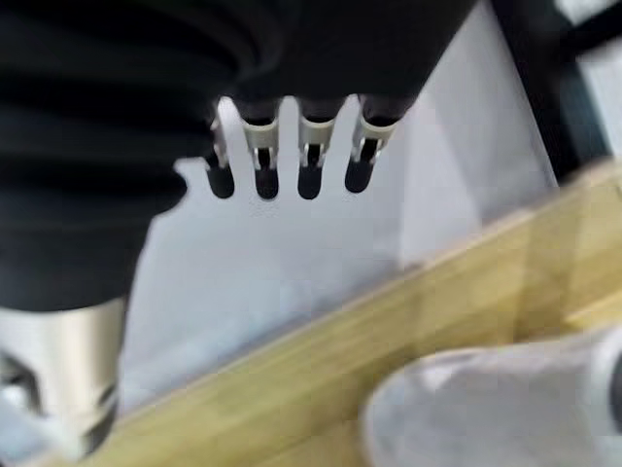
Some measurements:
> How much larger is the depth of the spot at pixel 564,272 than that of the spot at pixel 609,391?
4.0 inches.
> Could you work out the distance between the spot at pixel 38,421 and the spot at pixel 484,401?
5.6 inches.
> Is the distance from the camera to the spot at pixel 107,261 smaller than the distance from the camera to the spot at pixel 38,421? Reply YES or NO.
YES.
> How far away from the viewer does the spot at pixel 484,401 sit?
4.2 inches.
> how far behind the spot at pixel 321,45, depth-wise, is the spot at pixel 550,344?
1.5 inches.
